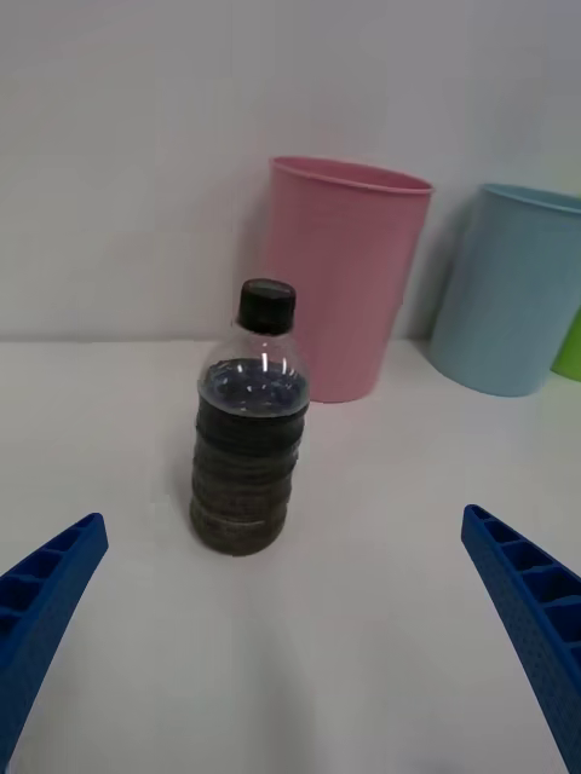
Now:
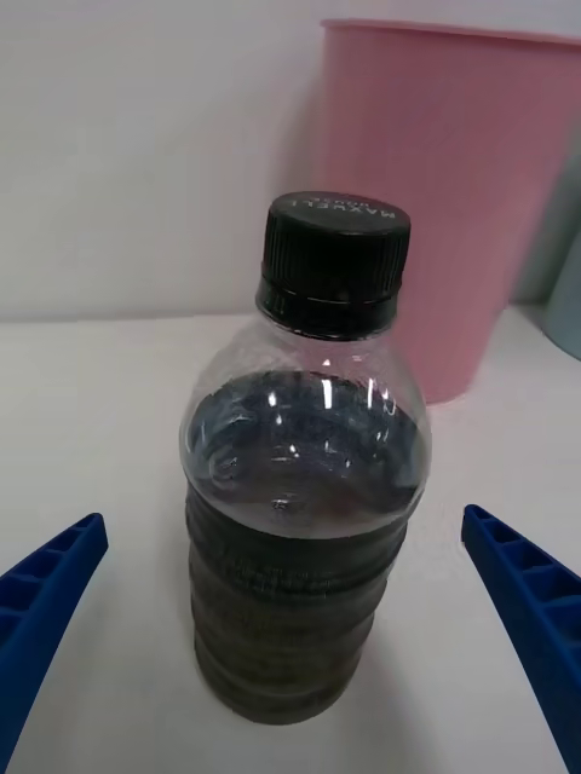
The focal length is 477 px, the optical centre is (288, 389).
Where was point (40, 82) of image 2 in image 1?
[80, 180]
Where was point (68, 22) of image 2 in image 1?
[104, 146]
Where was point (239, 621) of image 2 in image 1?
[222, 473]
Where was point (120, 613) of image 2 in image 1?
[143, 507]
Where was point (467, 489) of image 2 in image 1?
[358, 450]
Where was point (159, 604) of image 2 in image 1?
[166, 503]
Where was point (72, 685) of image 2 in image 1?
[120, 537]
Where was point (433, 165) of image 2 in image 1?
[333, 250]
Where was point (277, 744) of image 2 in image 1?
[238, 561]
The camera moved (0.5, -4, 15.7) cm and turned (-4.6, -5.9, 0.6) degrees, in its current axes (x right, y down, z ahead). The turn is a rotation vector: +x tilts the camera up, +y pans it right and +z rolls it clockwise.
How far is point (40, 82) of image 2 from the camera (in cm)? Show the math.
Same point in image 1: (80, 180)
Lens distortion: small
Without the rotation = (80, 180) rotated by (4.6, 5.9, -0.6) degrees = (127, 144)
Disparity in x = 127 − 40 = 87 px
Pixels from centre = 127 − 288 = -161 px
Depth = (focal length × move right − pixels from centre × move ahead) / disparity = (477 × 0.5 − (-161) × 15.7) / 87 = (238.5 − (-2527.7)) / 87 = 2766.2 / 87 = 31.8 cm
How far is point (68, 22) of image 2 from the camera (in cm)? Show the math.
Same point in image 1: (104, 146)
Lens distortion: small
Without the rotation = (104, 146) rotated by (4.6, 5.9, -0.6) degrees = (149, 107)
Disparity in y = 107 − 22 = 85 px
Pixels from centre = 107 − 389 = -282 px
Depth = (focal length × move down − pixels from centre × move ahead) / disparity = (477 × (-4) − (-282) × 15.7) / 85 = (-1908 − (-4427.4)) / 85 = 2519.4 / 85 = 29.6 cm
